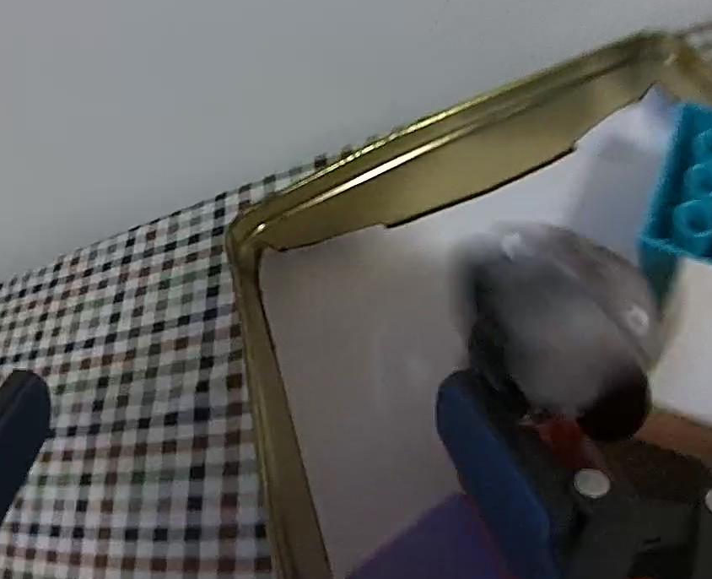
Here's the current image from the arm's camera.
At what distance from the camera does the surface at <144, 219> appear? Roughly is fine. The surface at <144, 219> sits about 0.25 metres away.
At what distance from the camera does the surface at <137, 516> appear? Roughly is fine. The surface at <137, 516> sits about 0.16 metres away.
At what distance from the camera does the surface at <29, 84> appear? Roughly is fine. The surface at <29, 84> sits about 0.20 metres away.
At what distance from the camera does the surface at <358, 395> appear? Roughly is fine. The surface at <358, 395> sits about 0.17 metres away.
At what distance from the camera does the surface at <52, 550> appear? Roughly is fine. The surface at <52, 550> sits about 0.16 metres away.
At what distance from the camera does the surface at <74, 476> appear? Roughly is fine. The surface at <74, 476> sits about 0.18 metres away.
